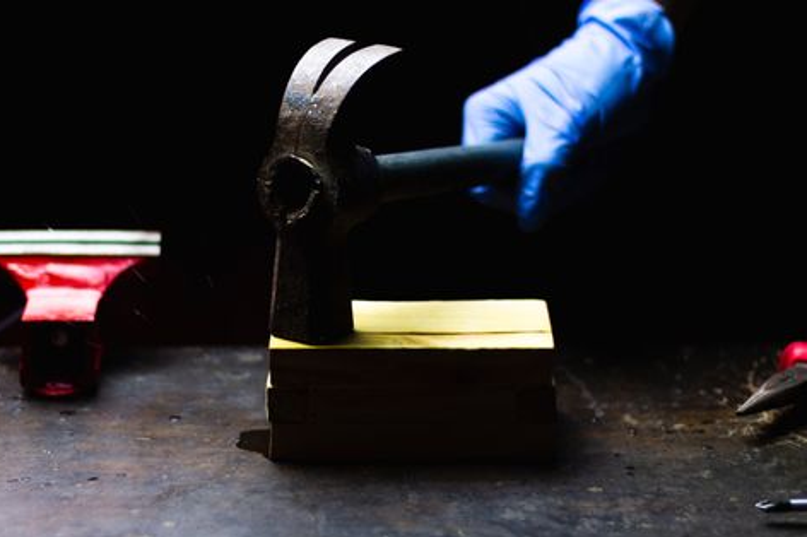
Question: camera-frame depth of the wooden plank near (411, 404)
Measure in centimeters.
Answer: 85.1 centimeters

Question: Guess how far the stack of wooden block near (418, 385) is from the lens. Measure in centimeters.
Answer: 84.8 centimeters

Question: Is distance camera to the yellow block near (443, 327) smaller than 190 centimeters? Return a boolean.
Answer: true

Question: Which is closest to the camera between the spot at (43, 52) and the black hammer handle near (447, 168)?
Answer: the black hammer handle near (447, 168)

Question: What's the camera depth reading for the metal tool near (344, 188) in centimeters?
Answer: 82.8 centimeters

